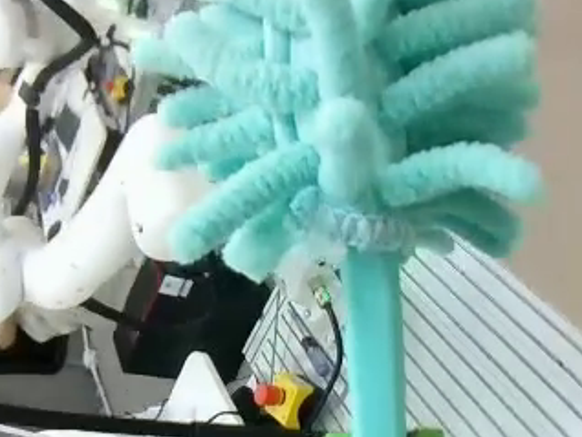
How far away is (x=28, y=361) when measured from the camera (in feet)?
9.727

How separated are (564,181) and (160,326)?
203.0 centimetres

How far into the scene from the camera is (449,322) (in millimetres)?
899

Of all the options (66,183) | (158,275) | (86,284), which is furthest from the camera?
(66,183)

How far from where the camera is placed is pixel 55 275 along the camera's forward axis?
99.5cm

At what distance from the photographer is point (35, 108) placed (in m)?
0.967

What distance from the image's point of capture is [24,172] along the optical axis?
1016mm

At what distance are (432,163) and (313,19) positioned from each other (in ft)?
0.090

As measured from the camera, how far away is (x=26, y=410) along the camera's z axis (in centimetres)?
57.2

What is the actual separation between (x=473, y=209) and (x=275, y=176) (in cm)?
3.3

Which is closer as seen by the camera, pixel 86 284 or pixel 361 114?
pixel 361 114

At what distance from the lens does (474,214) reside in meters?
0.107

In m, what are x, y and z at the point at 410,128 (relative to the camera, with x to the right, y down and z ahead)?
(0.018, -0.014, 0.102)

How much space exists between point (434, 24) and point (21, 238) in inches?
41.27

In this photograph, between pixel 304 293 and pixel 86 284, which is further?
pixel 304 293

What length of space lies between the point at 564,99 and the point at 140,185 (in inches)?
22.14

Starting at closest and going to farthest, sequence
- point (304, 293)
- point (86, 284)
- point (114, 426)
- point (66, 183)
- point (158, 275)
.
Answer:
point (114, 426) → point (86, 284) → point (304, 293) → point (158, 275) → point (66, 183)

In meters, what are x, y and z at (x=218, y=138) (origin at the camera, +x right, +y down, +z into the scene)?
(-0.012, -0.014, 0.112)

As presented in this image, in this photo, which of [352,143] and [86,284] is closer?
[352,143]

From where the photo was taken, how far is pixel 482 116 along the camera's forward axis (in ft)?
0.339

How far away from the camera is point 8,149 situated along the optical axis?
95.3cm

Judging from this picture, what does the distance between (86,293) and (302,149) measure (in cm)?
98.6

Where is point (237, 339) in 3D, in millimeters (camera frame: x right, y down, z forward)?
(-220, 479, 2627)
